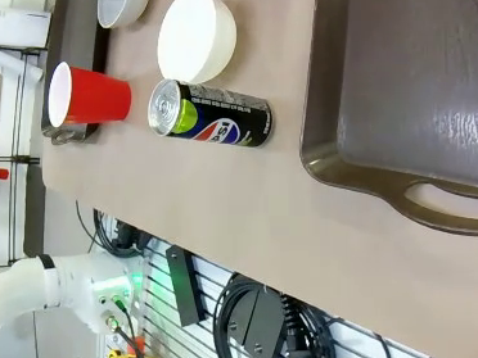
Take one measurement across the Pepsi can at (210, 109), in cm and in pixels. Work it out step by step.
Actual span ≈ 4.8 cm
Edge pixels: (205, 140), (215, 89)
Span in pixels = √((215 − 205)² + (140 − 89)²) = 52 px
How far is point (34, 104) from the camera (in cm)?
386.0
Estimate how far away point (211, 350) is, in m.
0.81
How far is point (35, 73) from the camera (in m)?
3.79
